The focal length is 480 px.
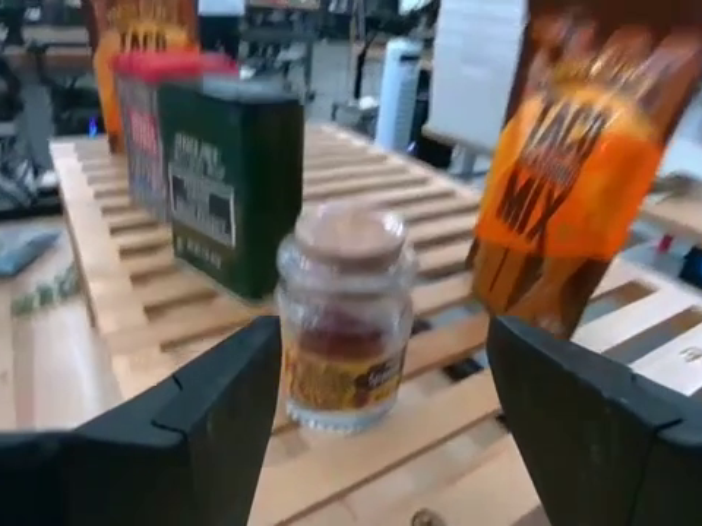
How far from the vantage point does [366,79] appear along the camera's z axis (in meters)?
3.91

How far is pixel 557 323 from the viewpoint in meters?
0.17

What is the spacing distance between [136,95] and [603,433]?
0.777ft

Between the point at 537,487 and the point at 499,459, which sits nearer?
the point at 537,487

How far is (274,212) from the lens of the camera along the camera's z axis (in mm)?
177

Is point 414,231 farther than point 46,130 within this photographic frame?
No

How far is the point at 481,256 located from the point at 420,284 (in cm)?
3.1

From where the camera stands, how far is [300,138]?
0.17 meters

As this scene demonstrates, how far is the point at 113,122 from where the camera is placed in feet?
1.06

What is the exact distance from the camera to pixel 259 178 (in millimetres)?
167

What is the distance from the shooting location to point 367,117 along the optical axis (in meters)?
3.68

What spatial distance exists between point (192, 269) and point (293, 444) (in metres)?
0.10

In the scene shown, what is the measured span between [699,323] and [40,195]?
71.0 cm

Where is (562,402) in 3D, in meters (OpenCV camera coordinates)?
(0.034, 0.023, 0.078)

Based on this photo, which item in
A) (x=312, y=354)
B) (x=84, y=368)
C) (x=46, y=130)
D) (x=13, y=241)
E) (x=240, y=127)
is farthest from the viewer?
(x=46, y=130)

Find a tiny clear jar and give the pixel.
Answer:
[344,316]

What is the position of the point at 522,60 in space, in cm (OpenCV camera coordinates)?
(7.0, -8.2, 19.2)

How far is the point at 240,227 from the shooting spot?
0.17 m
